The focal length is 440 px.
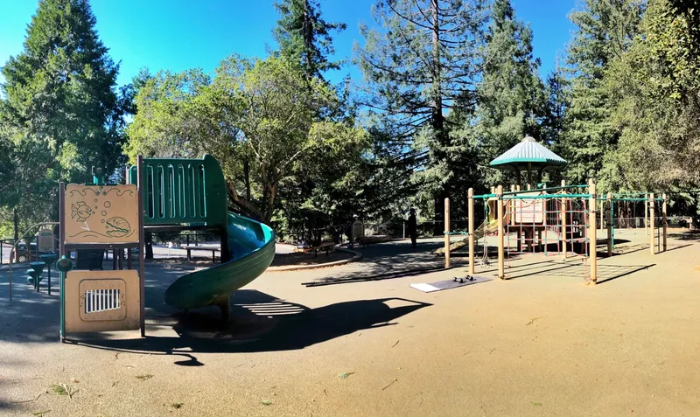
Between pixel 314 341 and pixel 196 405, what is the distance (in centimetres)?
227

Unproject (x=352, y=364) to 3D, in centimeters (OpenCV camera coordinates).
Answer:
(2, 177, 492)

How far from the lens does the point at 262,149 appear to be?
13.5 m

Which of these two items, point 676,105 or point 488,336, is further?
point 676,105

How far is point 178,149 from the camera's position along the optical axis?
12.7m

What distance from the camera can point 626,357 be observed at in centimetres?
496

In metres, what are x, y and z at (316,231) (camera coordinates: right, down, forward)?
(-1.72, 1.16, 22.25)

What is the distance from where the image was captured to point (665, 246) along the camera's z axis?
16.3 m

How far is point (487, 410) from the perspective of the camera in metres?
3.71

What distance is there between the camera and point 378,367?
15.8 feet

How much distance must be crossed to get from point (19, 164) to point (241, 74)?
14170 mm

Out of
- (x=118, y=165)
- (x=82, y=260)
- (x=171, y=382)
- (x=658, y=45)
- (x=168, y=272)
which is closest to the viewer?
(x=171, y=382)

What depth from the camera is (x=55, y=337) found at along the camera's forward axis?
612cm

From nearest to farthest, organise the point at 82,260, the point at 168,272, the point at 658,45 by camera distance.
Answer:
the point at 82,260 → the point at 658,45 → the point at 168,272

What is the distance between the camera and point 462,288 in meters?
9.73

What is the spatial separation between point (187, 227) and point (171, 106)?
20.8 ft

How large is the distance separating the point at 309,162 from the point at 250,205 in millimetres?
2571

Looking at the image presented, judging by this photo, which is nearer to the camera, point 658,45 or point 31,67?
point 658,45

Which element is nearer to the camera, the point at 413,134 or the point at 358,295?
the point at 358,295

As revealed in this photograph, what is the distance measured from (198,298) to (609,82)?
23.1 m

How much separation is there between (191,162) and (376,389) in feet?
16.1

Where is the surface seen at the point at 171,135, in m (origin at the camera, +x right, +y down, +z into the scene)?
(-5.02, -2.07, 12.30)

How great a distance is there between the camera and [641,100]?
18.0m
